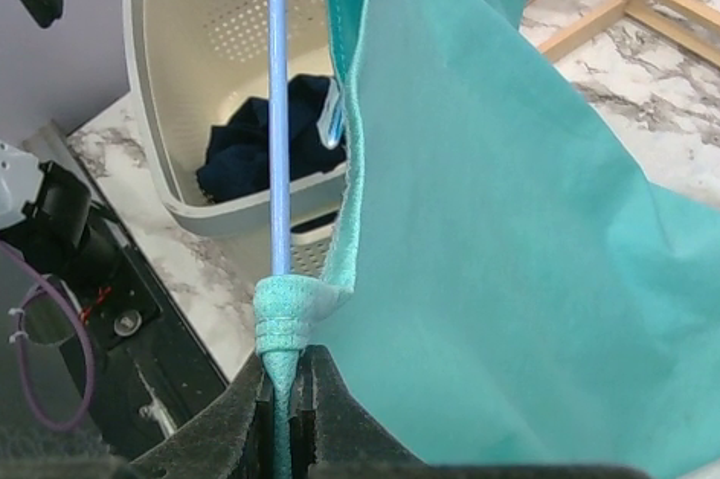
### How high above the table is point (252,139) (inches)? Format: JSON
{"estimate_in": 4.1}

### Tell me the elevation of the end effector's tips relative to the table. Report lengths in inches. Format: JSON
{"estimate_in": 14.2}

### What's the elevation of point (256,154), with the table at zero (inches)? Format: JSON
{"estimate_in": 4.3}

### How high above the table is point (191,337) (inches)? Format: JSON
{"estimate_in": 0.0}

